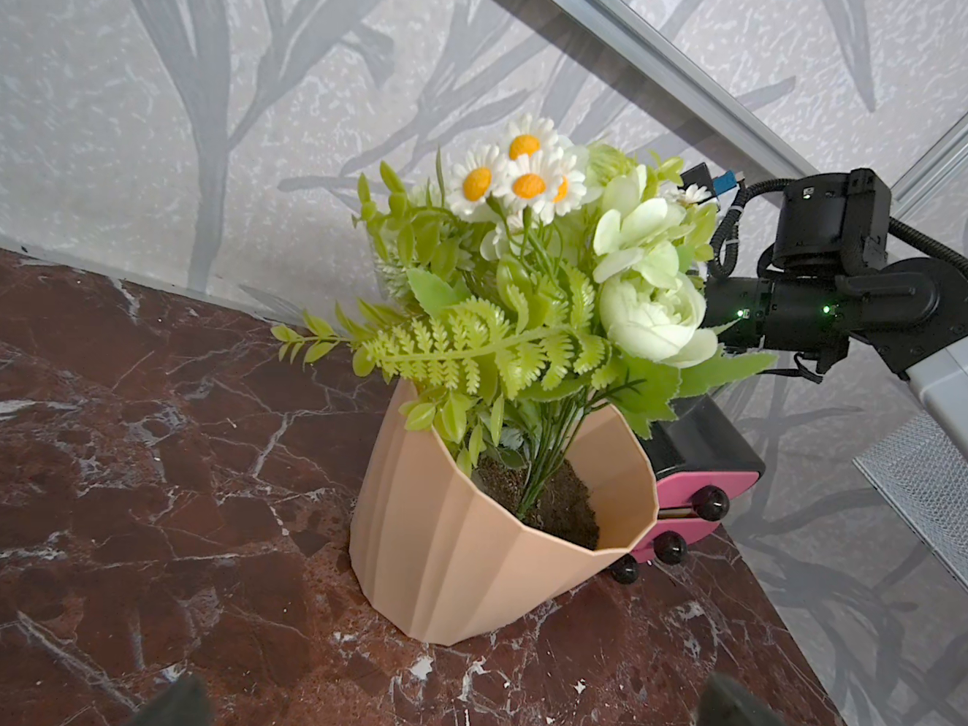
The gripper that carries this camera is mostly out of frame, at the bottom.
Query: What about the peach flower pot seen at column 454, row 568, within 10 cm of the jaw tips?
Result: nope
